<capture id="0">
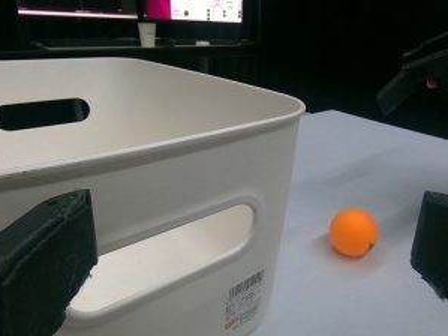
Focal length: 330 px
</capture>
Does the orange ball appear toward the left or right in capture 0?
right
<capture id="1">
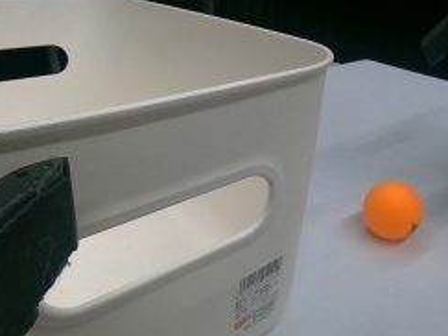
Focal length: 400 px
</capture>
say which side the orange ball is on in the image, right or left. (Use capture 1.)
right
